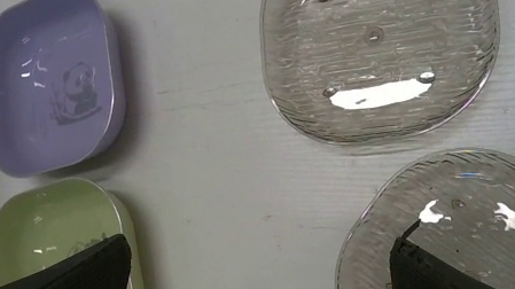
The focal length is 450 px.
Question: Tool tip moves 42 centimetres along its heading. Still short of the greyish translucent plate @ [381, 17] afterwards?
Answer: no

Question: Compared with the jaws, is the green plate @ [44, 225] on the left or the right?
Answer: left

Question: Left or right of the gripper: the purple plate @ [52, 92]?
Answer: left

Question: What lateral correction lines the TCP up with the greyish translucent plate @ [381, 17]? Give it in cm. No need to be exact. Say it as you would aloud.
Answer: seven centimetres right

